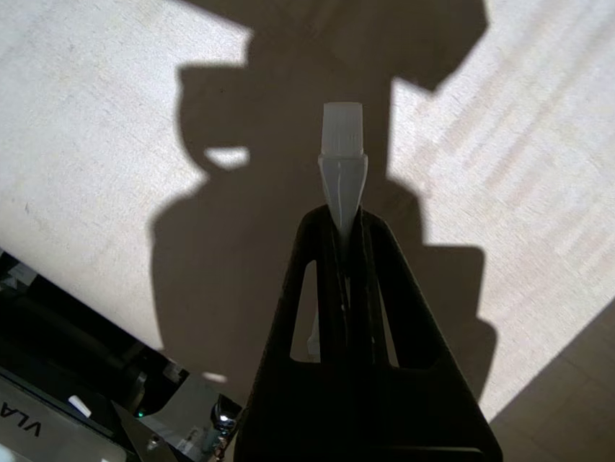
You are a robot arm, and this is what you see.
(1) I need to know which of point (533, 312) and point (611, 371) is farther from the camera.
Solution: Point (611, 371).
(2) So how far away from us is point (250, 357) in this picture?
Solution: 17 cm.
(3) Along the viewing direction, how far away is point (133, 362)?
Solution: 49 cm.
(4) Check whether the distance from the camera to point (488, 101) exceeds 7 cm. Answer yes or no.
Solution: Yes.
(5) Point (527, 125) is how far from the camera?
Solution: 15 cm.
